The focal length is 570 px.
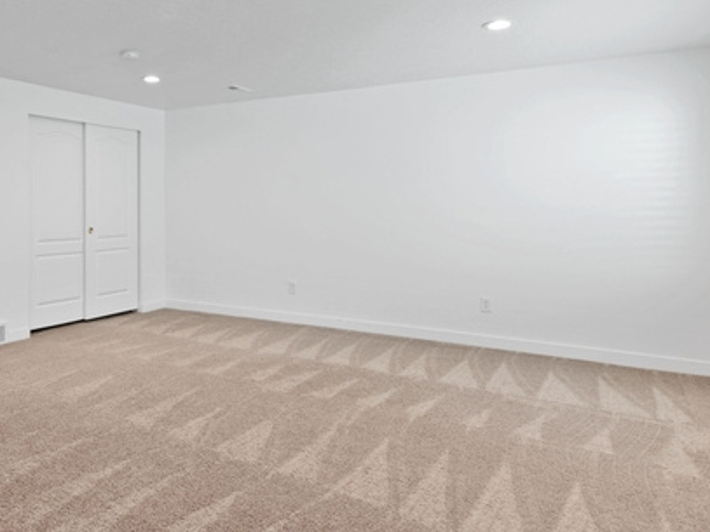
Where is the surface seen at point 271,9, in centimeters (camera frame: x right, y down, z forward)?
(-48, -149, 312)

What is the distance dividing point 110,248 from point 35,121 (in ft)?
5.42

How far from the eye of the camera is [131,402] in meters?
3.53

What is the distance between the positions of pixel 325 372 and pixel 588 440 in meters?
1.70

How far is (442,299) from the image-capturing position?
5.64 m

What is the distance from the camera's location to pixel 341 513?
8.29 ft

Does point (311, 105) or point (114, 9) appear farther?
point (311, 105)

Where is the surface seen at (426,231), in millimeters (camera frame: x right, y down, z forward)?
(605, -358, 5612)

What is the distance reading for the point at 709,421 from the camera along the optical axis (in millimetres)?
4015

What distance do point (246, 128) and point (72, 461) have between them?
4.28m

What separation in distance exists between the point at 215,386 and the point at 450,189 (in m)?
2.83

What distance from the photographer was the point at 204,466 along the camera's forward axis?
9.12 feet

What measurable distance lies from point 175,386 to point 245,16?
8.20 feet

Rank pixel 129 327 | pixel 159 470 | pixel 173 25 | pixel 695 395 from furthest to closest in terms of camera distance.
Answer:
1. pixel 129 327
2. pixel 695 395
3. pixel 173 25
4. pixel 159 470

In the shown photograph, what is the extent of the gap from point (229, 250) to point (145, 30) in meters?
3.38

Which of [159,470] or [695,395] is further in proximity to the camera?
[695,395]

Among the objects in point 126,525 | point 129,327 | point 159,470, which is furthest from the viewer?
point 129,327

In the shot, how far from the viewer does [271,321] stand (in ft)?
20.4

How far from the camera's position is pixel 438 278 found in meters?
5.63

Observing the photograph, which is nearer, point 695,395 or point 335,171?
point 695,395

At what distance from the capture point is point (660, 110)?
483 cm

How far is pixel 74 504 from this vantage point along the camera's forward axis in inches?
91.6

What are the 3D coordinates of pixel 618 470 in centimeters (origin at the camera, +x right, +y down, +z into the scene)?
(118, 93, 323)
